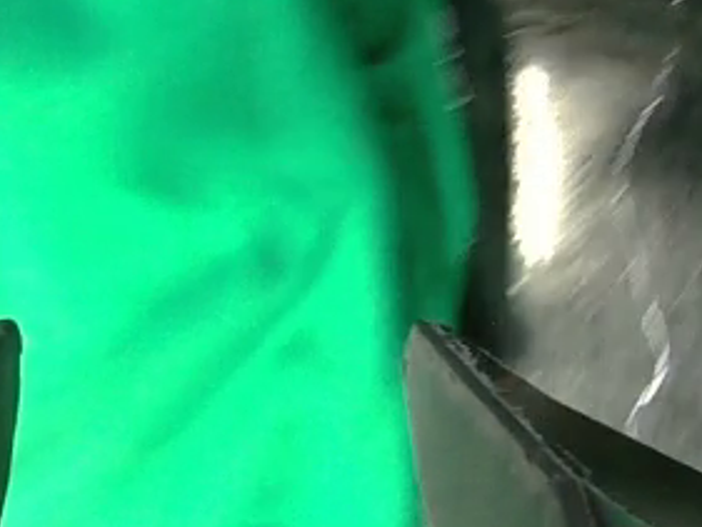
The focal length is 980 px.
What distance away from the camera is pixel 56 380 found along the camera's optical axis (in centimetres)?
22.3

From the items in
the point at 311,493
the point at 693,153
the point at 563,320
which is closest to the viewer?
the point at 693,153

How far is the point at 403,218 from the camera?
169 mm

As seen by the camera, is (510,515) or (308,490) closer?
(510,515)

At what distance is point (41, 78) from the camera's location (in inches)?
6.59

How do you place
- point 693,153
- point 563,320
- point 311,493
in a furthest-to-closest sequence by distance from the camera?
1. point 311,493
2. point 563,320
3. point 693,153

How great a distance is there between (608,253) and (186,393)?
0.091 m

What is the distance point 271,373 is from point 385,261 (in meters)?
0.042

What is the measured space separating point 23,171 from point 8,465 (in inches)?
2.81

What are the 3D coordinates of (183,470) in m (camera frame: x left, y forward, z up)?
(0.039, 0.224, -0.048)

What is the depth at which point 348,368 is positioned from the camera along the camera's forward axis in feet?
0.601

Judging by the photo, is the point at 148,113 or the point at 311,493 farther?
the point at 311,493

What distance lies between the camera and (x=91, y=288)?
0.207m

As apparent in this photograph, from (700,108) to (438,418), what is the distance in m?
0.062

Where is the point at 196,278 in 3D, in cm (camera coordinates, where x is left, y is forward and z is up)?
(3.0, 18.9, -0.3)

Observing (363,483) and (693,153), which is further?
(363,483)

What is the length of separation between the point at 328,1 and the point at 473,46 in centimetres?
2.9

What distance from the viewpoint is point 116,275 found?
201 mm

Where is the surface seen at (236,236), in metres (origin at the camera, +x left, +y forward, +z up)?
(0.021, 0.180, 0.005)

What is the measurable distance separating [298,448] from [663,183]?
0.090 meters

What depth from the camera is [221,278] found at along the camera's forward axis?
187 millimetres

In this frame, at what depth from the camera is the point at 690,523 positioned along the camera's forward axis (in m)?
0.079

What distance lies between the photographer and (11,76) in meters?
0.169
